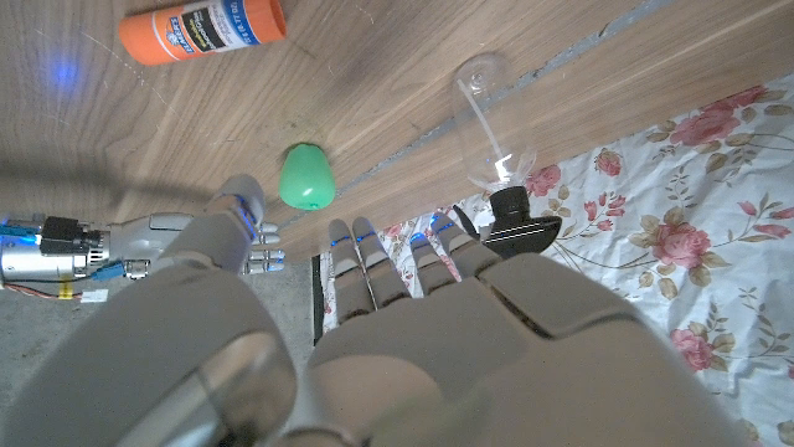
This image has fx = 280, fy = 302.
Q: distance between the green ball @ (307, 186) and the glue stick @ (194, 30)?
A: Estimated: 17 cm.
